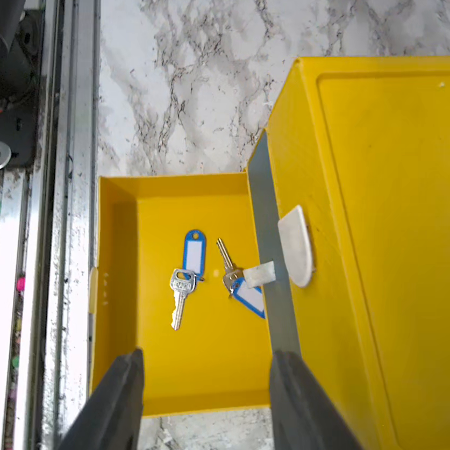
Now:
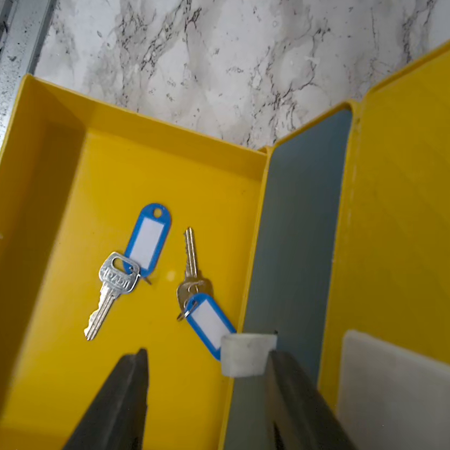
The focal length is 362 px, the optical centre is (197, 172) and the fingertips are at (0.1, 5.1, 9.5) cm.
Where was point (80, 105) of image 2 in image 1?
[130, 185]
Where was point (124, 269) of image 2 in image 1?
[185, 277]
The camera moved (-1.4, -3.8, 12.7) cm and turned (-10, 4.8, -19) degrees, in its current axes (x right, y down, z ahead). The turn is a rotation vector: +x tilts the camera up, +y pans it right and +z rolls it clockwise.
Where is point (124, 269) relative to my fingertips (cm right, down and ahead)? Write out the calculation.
Match in image 1: (185, 277)
Lens distortion: small
Corrected for the turn = (185, 277) rotated by (10, -4.8, 19) degrees = (133, 199)
Shift in y = 199 − 269 = -70 px
Pixels from centre = 199 − 172 = 27 px
Depth = (focal length × move down − pixels from centre × move ahead) ÷ shift = (362 × (-3.8) − 27 × 12.7) ÷ (-70) = (-1375.6 − 342.9) ÷ (-70) = -1718.5 ÷ (-70) = 24.6 cm
Right of the camera ≈ -5.0 cm
Down from the camera ≈ 6.2 cm
Offset = (right, down, depth) − fingertips = (-5.0, 6.2, 24.6) − (0.1, 5.1, 9.5) = (-5.1, 1.1, 15.1) cm
Between the fingers? no
